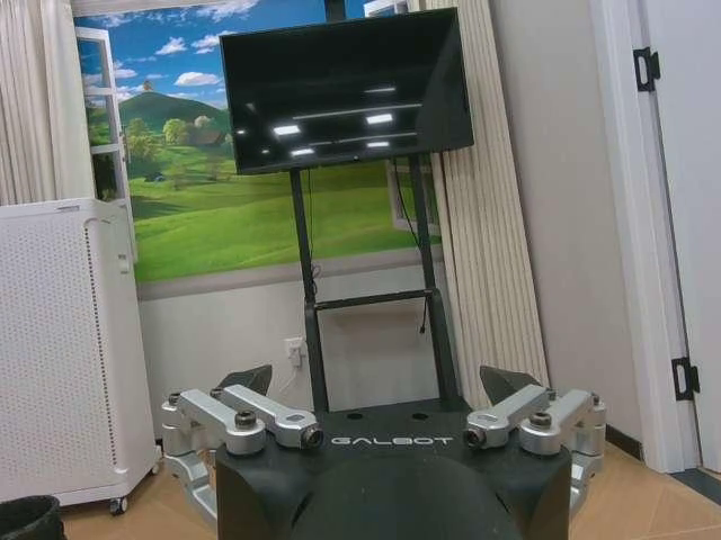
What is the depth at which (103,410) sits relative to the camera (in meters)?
1.448

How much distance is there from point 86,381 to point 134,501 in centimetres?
46.6

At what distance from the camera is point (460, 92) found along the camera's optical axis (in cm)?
176.9

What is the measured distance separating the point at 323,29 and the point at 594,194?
120.4cm

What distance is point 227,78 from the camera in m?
1.741

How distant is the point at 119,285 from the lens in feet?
5.230

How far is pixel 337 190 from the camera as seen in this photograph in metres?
2.009

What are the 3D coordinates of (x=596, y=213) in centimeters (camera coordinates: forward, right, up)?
(145.1, 80.6, 20.1)

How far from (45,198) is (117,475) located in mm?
1127

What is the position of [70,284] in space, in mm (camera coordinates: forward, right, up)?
(1439, -935, -35)

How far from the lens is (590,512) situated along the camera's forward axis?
44.64 inches

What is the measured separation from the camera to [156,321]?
198.5cm

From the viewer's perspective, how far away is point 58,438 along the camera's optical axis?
1.440m

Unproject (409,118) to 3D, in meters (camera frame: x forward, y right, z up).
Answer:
(1.766, 0.223, 0.624)

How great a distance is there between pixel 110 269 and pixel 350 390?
111.8 centimetres

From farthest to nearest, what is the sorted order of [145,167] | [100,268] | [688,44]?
[145,167] > [100,268] > [688,44]

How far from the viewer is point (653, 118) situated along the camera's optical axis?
1291 millimetres

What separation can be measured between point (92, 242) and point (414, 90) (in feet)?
4.322

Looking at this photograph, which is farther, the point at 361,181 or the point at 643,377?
the point at 361,181

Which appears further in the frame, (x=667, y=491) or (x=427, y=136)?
(x=427, y=136)

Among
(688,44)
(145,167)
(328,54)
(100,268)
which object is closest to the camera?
(688,44)

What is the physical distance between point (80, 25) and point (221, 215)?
1.057 m

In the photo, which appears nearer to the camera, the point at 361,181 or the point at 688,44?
the point at 688,44
